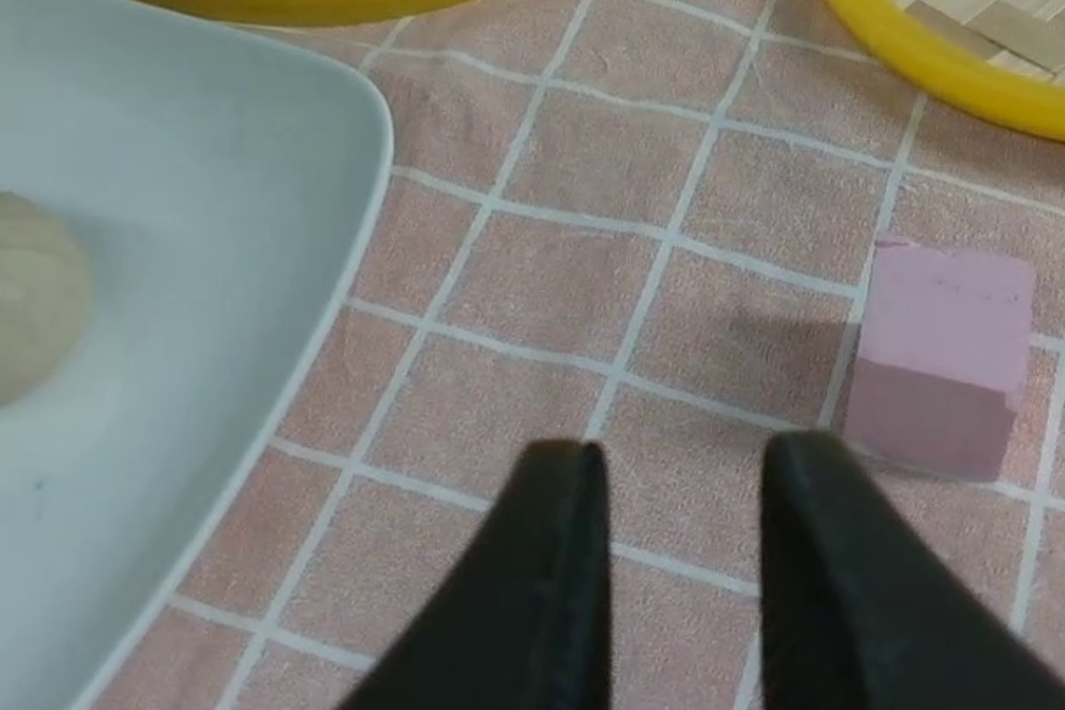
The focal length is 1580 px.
Would a 2 cm slot accommodate the pink cube at column 936, row 390 widthwise? No.
Guess how far the pink cube at column 936, row 390 is from the lens. Use a full sentence. The estimated depth of the pink cube at column 936, row 390 from the camera is 32.5 cm.
What's your best estimate of how long the pink cube at column 936, row 390 is? Use a full sentence. Tip to tip, the pink cube at column 936, row 390 measures about 4.7 cm.
